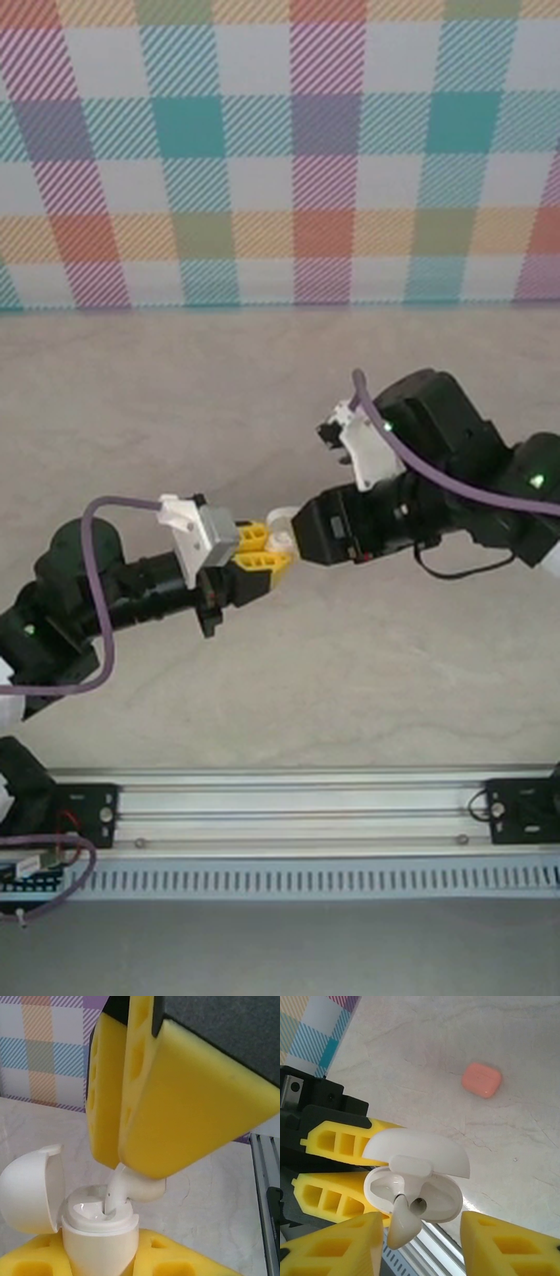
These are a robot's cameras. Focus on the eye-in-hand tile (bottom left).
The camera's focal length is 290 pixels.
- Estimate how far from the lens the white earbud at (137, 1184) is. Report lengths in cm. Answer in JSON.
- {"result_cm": 8.0}
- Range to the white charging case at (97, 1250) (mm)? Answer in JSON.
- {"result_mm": 65}
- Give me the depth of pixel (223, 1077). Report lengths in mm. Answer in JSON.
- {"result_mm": 59}
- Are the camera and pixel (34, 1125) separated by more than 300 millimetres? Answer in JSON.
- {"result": true}
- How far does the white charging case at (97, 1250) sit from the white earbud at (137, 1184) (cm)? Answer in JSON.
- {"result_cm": 2.2}
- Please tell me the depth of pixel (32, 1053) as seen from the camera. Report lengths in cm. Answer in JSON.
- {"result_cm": 77.2}
